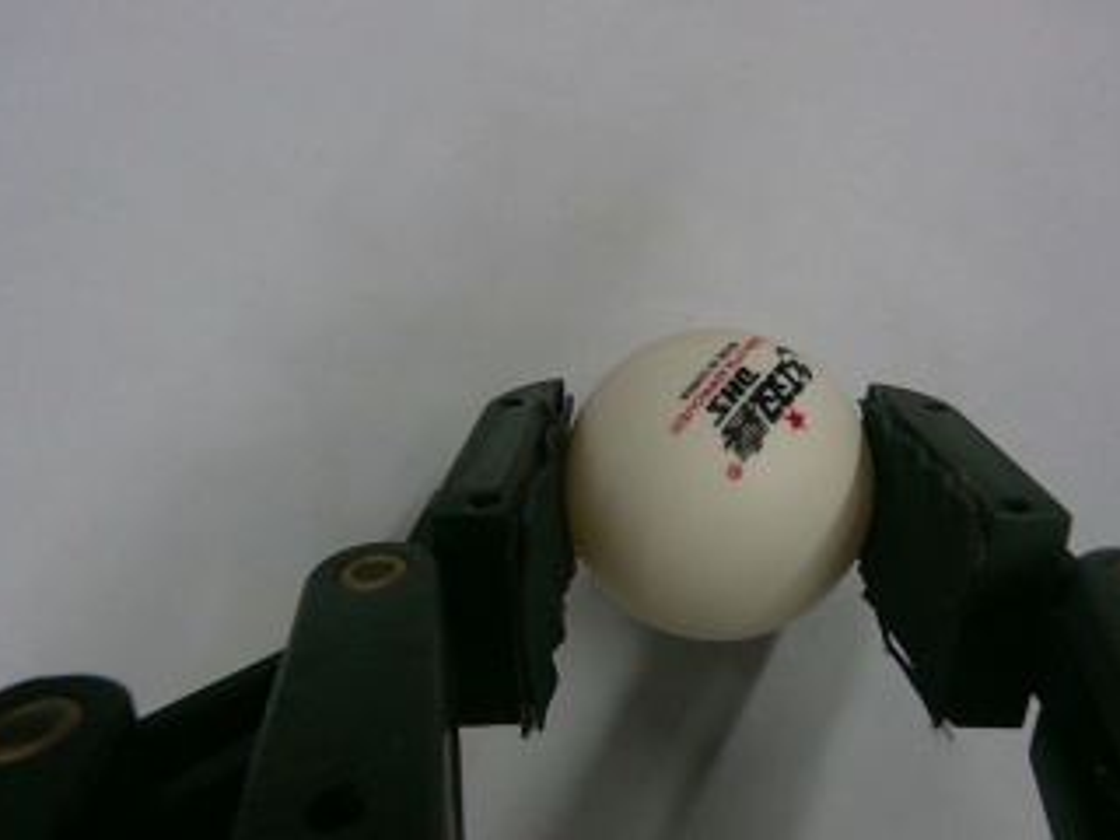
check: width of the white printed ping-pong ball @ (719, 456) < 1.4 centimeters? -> no
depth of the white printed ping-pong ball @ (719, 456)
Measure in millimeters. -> approximately 74 millimeters
